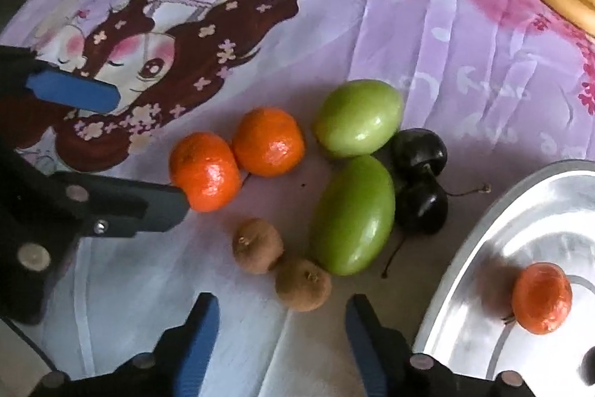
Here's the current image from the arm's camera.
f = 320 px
Q1. Treating the picture as a map oriented with south at the top, which is further south: the dark cherry at pixel (418, 152) or the small round brown fruit at pixel (257, 243)?
A1. The dark cherry

Q2. To keep the dark cherry at pixel (418, 152) in the shot while discarding one half, right or left, which half goes?
A2. Left

Q3. If the image were mirrored left-to-right, which side would the dark cherry at pixel (418, 152) be on relative to the small round brown fruit at pixel (257, 243), left or right?
A3. Left

